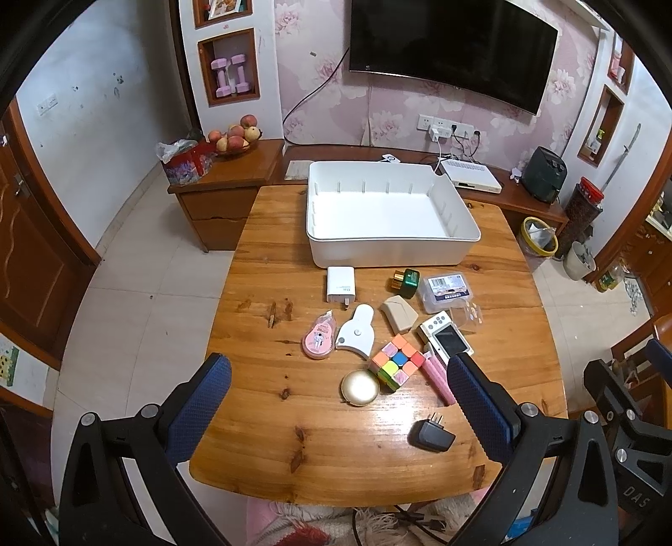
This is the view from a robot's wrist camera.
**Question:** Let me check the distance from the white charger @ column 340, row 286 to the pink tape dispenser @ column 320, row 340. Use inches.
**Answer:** ~3.7 in

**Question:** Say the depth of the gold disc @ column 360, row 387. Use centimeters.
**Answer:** ~32.8 cm

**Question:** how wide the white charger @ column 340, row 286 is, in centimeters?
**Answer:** ~4.5 cm

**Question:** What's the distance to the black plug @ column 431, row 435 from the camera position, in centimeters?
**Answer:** ~28.4 cm

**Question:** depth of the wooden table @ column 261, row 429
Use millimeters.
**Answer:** ~306 mm

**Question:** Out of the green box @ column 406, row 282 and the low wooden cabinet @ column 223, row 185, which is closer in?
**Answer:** the green box

